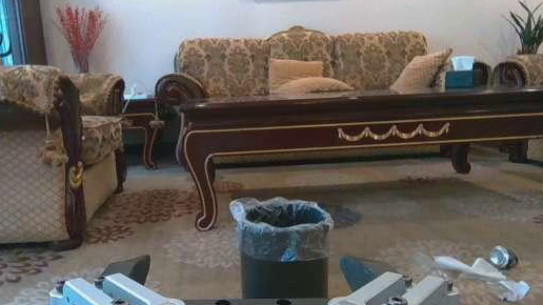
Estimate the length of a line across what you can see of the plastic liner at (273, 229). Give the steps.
Actual size ≈ 21.3 cm
Edge pixels: (238, 229), (330, 229)
Size in the image = 330 - 238 = 92 px
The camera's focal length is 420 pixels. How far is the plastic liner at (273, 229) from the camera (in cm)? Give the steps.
Depth = focal length * actual size / size in the image = 420 * 21.3 / 92 = 97.2 cm
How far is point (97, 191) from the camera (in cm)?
187.5
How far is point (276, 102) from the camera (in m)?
1.591
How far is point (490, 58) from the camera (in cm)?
374.6
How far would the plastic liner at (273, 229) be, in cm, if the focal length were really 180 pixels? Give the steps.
Depth = focal length * actual size / size in the image = 180 * 21.3 / 92 = 41.7 cm
